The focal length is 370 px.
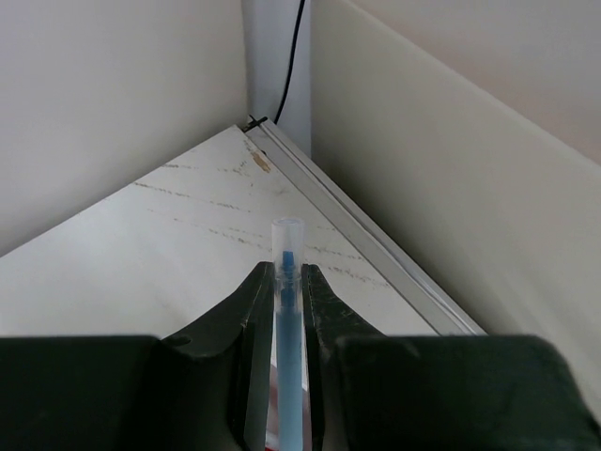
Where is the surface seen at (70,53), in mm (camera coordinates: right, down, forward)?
(-166, -127, 260)

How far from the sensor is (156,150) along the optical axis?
15.23 inches

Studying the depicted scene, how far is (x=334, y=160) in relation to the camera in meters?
0.486

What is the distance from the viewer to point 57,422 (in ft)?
0.096

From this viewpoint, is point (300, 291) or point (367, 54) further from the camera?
point (367, 54)

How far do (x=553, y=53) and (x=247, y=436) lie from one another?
25.6cm

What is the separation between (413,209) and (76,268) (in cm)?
33.0

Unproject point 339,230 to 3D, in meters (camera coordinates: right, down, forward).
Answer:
(0.039, 0.000, 0.394)

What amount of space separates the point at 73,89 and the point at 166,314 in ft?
0.641

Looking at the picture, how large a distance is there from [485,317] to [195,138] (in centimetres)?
36.6

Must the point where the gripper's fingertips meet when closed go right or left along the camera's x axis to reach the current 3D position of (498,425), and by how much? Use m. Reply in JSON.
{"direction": "right", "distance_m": 0.021}

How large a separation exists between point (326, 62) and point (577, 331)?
1.135 ft

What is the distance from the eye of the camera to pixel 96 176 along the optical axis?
35.6 cm

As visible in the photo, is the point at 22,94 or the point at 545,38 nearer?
the point at 545,38

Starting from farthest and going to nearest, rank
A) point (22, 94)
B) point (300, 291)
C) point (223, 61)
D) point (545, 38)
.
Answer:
point (223, 61) → point (22, 94) → point (545, 38) → point (300, 291)

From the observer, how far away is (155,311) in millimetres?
323

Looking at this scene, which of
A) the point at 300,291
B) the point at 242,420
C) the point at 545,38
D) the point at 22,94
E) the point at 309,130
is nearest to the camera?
the point at 242,420

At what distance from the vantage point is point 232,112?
1.417 feet

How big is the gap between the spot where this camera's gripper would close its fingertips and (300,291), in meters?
0.011

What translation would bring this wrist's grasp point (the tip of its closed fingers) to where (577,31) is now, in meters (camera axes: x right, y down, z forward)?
(0.156, -0.125, 0.050)

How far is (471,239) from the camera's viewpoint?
0.332m

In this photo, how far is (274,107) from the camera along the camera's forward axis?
2.106 ft

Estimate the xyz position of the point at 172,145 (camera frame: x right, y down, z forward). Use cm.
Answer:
(-14.2, -9.3, 39.6)

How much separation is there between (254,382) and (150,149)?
0.350 meters

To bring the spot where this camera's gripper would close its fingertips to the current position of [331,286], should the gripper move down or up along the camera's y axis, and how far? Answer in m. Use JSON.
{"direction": "down", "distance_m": 0.037}

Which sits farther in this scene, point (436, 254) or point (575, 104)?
point (436, 254)

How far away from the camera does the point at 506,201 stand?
0.925 feet
